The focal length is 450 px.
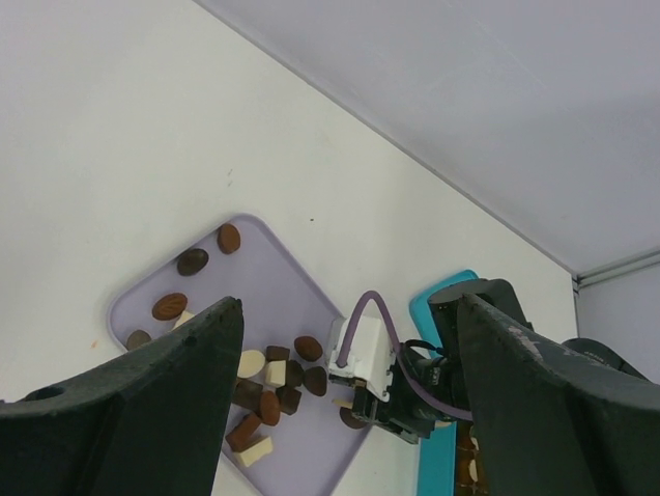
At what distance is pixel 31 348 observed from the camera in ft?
1.31

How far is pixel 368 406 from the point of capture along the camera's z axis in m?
0.41

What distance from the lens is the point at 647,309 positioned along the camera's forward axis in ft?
2.94

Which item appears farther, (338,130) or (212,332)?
(338,130)

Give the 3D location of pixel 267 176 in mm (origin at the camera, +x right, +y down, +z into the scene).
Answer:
(-83, -96, 613)

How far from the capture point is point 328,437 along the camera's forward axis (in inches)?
20.34

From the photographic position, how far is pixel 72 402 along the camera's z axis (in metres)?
0.07

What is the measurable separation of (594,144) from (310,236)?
52.2 cm

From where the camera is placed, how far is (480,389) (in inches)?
4.64

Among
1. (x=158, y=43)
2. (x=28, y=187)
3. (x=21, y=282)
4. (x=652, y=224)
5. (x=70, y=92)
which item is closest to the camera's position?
(x=21, y=282)

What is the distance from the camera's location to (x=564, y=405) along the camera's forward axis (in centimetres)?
7.1

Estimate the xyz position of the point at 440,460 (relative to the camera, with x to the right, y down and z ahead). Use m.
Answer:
(0.138, 0.264, 0.546)

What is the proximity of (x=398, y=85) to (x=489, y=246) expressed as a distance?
348 millimetres

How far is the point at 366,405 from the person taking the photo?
406 millimetres

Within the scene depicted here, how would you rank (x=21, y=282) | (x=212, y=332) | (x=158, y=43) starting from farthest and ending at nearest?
(x=158, y=43) → (x=21, y=282) → (x=212, y=332)

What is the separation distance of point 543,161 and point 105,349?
74.3 centimetres

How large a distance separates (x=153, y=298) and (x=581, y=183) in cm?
76.0

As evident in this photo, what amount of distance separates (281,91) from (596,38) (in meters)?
0.46

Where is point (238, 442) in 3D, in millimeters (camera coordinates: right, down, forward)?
(-89, 191, 444)

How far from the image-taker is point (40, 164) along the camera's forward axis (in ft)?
1.51

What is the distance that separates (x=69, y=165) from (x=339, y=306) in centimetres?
34.7

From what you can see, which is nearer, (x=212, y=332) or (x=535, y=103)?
(x=212, y=332)

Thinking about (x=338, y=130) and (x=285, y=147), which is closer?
(x=285, y=147)
